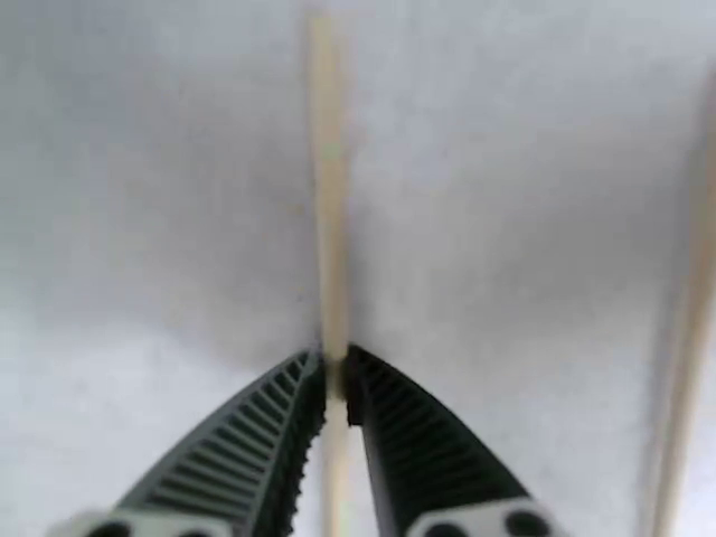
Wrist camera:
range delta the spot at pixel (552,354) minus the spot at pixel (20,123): 0.031 m
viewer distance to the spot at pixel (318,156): 0.121 m
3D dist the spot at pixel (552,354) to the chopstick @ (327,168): 0.081 m
